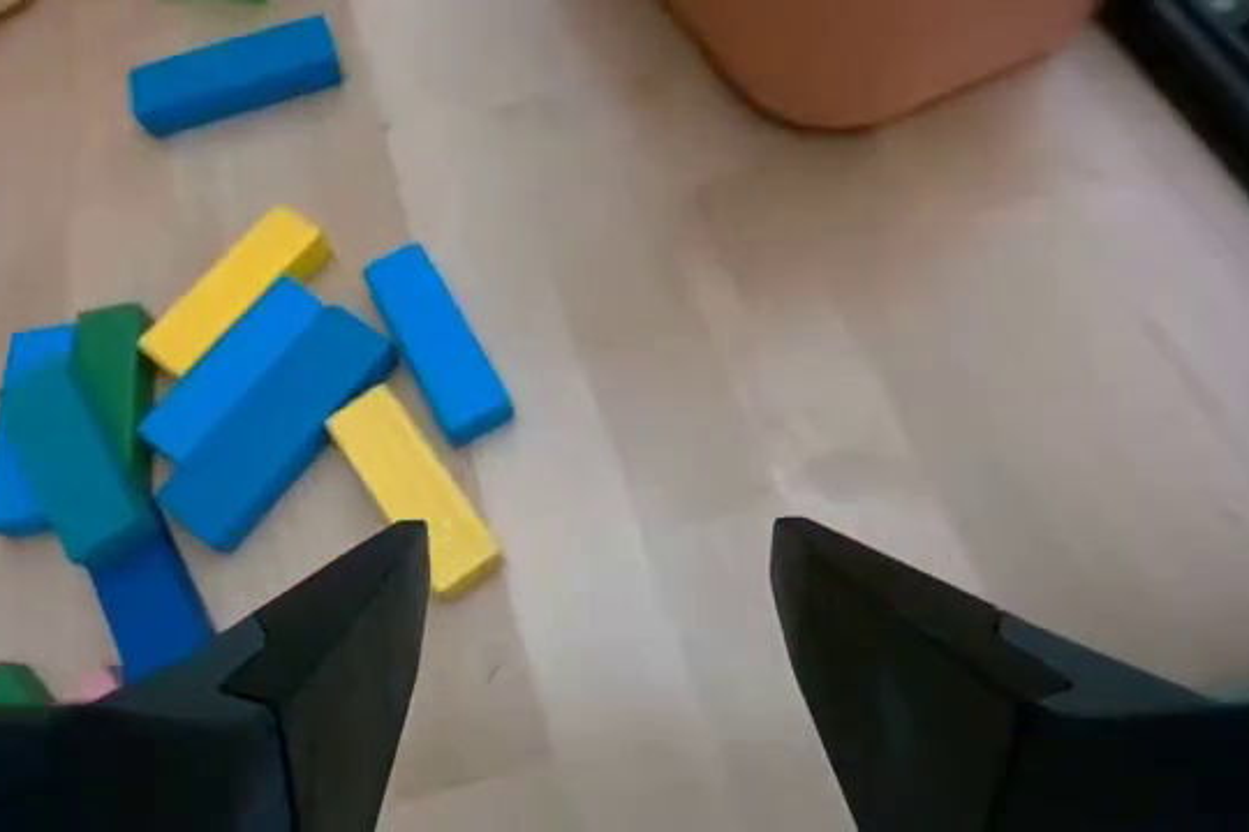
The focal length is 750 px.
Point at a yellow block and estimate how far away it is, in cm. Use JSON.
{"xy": [281, 250], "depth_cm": 28.0}
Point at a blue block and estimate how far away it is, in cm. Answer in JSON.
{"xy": [244, 72], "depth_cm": 31.9}
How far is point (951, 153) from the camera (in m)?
0.29
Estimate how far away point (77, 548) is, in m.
0.23
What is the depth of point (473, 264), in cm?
28.7
